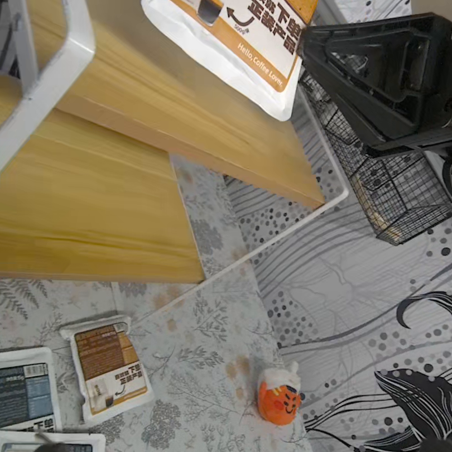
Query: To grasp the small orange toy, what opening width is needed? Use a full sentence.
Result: A grasp on the small orange toy requires a jaw opening of about 7.5 cm.
